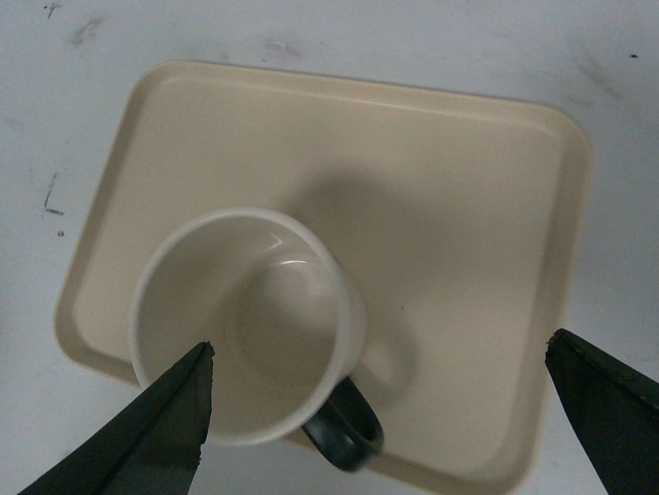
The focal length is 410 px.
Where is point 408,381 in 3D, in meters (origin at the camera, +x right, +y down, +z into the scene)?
(0.044, 0.072, 0.228)

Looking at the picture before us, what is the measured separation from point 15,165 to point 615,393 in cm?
40.8

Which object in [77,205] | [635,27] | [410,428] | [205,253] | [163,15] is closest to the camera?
[205,253]

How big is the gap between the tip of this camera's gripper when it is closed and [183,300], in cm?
13.3

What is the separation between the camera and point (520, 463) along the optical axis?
0.21 m

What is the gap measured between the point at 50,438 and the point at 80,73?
11.06 inches

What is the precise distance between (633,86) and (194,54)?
11.79 inches

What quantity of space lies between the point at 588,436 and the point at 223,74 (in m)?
0.30

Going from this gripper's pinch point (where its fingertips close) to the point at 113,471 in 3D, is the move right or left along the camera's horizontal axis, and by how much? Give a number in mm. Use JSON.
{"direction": "left", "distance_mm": 46}

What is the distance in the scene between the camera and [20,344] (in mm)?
288

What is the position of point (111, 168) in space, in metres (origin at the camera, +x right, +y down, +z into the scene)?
(-0.159, -0.061, 0.296)

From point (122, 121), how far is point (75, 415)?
0.21 meters

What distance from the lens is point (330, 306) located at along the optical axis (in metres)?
0.24

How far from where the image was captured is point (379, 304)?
9.45 inches

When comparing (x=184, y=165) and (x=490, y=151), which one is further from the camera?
(x=184, y=165)

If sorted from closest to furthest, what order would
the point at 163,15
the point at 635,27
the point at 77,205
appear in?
the point at 635,27
the point at 77,205
the point at 163,15

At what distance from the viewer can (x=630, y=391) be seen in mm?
74

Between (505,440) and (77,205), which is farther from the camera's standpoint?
(77,205)

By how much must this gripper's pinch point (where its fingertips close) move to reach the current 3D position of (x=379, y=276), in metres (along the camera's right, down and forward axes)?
(0.021, -0.008, 0.143)

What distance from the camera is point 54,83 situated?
1.117ft

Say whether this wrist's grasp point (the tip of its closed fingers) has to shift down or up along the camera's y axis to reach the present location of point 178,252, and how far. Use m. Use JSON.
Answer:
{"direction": "up", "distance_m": 0.023}

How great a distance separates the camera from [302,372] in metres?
0.23

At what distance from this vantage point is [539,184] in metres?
0.24

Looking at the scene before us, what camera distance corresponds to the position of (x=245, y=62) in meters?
0.30

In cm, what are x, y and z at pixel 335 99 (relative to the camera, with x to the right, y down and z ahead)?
(0.3, -10.3, 27.6)

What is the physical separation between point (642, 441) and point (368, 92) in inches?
9.52

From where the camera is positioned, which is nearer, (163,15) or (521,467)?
(521,467)
